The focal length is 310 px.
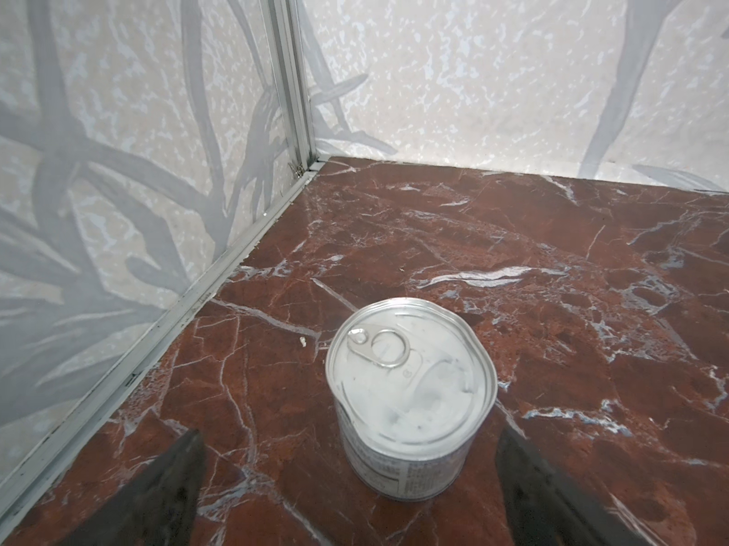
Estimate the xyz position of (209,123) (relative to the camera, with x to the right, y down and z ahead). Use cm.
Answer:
(-17.2, -15.4, 33.1)

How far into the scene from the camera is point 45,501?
0.524 feet

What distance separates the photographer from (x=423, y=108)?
0.412 metres

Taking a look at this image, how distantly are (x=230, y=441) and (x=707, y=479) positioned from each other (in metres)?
0.253

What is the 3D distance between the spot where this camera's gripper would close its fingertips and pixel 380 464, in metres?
0.044

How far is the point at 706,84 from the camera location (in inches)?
12.59

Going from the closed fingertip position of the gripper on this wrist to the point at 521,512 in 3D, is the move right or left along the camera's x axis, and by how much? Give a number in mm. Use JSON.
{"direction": "right", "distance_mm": 47}

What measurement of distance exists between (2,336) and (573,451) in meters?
0.368

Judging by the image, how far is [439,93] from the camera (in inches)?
15.56

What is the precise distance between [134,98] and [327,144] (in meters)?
0.274

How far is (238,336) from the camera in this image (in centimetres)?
23.3

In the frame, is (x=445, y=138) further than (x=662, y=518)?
Yes

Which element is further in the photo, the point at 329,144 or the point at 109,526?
the point at 329,144

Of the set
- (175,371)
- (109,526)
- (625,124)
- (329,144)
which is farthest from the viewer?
(329,144)

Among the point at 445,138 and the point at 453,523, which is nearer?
the point at 453,523

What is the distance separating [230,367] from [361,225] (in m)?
0.181

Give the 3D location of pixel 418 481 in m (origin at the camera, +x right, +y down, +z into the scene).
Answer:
(0.024, 0.086, 0.137)

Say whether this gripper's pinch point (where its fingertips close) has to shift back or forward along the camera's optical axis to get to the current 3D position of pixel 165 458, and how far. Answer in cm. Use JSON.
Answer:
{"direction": "back", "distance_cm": 1.8}

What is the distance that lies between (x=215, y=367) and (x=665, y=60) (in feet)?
1.614

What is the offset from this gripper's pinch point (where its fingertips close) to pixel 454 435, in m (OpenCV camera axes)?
(0.040, 0.009, 0.027)

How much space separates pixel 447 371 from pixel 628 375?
5.69 inches

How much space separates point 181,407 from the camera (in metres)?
0.195

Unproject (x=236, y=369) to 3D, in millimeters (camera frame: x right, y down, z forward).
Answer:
(-91, 64, 213)

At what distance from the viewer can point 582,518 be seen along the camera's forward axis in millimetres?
63

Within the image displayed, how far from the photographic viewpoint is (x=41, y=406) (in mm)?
226

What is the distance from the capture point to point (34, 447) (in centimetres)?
22.5

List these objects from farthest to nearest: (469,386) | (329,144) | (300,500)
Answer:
(329,144) > (300,500) > (469,386)
